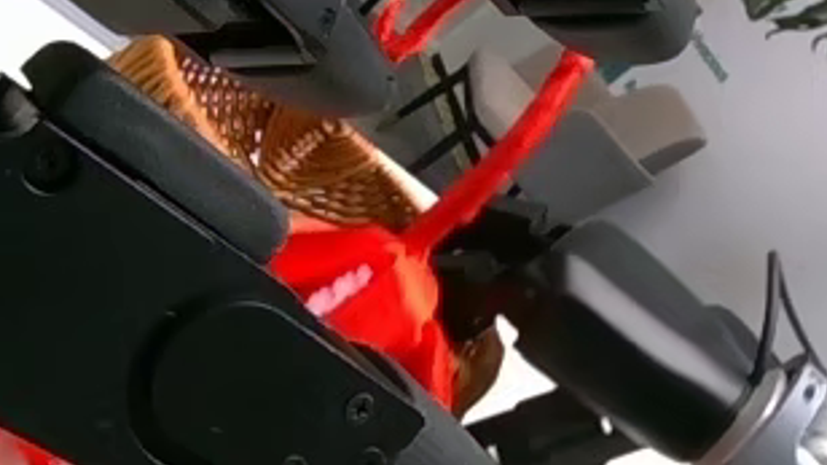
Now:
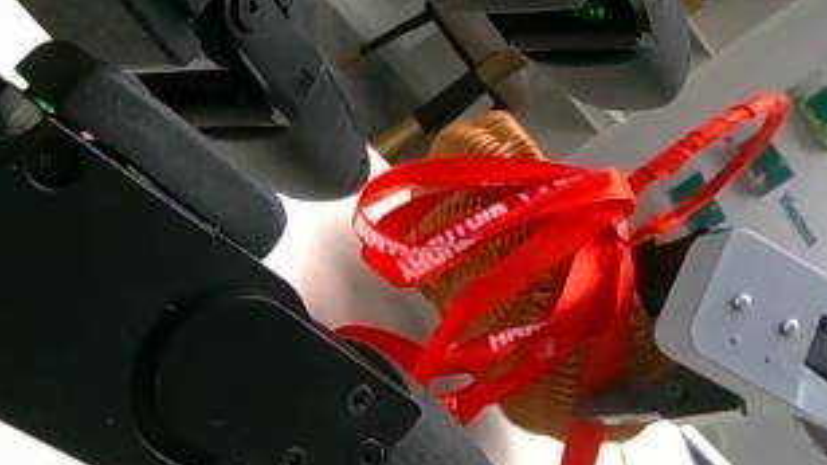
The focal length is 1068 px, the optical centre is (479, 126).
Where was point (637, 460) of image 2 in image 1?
hidden
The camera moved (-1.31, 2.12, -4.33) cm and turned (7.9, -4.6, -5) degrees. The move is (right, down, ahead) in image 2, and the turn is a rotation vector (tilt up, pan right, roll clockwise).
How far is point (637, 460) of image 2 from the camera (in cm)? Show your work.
In image 1: hidden, so can't triangulate
Depth by eye ≈ 80.5 cm
